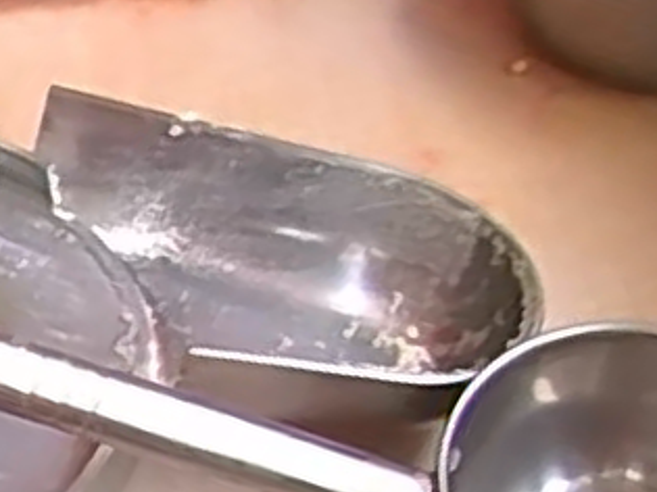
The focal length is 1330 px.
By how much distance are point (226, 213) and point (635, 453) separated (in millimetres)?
209

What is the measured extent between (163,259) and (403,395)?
0.488 ft

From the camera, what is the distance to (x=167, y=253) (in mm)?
612

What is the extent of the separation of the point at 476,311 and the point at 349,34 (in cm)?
23.0

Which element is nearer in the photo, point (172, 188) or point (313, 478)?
point (313, 478)

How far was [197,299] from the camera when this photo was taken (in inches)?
23.64

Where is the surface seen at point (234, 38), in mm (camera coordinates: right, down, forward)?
(-55, -121, 770)

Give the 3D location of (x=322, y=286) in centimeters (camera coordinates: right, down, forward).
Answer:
(-0.3, 1.8, 60.5)

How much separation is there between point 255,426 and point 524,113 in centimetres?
33.5

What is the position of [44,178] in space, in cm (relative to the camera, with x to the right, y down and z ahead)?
(-12.6, -3.0, 58.3)

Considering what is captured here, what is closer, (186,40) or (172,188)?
(172,188)

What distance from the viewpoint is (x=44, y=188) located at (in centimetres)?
58.7

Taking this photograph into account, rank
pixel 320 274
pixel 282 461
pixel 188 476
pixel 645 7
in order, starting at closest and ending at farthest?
pixel 282 461 < pixel 188 476 < pixel 320 274 < pixel 645 7

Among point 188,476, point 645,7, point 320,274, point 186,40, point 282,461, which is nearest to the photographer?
point 282,461

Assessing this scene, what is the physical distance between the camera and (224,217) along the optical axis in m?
0.614

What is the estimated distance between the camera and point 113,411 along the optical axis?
1.458ft

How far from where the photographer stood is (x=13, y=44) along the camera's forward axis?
78.2 centimetres

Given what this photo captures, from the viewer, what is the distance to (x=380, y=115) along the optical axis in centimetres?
73.1

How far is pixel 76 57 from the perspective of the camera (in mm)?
777

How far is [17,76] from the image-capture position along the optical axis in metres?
0.784

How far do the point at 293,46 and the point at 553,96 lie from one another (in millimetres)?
150

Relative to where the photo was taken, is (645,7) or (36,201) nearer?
(36,201)

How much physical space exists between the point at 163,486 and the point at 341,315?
11.6 cm
